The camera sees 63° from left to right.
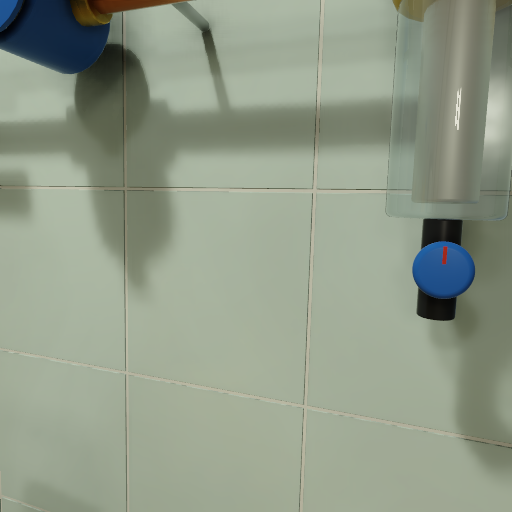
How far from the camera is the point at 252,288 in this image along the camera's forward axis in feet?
1.300

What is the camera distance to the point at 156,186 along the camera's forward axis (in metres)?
0.421

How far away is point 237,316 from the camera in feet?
1.327

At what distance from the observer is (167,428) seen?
44.5 cm

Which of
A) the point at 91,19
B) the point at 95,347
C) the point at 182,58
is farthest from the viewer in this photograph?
the point at 95,347

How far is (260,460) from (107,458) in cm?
18.9

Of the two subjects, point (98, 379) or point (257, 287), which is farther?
point (98, 379)

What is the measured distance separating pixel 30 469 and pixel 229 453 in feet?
0.929

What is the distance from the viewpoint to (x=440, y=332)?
0.343 m

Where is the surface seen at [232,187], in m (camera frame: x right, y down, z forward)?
(-0.022, -0.065, 0.393)

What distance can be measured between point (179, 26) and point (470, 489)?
48.6cm

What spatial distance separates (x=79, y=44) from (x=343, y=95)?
0.758ft

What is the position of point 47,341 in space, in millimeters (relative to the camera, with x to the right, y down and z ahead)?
(-246, 101, 492)

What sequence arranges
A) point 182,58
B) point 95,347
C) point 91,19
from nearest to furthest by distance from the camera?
point 91,19 → point 182,58 → point 95,347

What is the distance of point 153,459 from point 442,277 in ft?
1.221

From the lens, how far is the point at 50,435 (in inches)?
19.88

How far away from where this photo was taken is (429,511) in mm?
360

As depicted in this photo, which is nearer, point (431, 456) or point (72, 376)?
point (431, 456)

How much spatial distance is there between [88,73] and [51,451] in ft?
1.447

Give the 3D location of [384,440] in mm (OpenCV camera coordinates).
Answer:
(113, 163, 367)

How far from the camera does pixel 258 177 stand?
38.3 centimetres

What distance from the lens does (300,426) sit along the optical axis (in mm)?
393

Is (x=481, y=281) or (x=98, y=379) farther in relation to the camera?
(x=98, y=379)
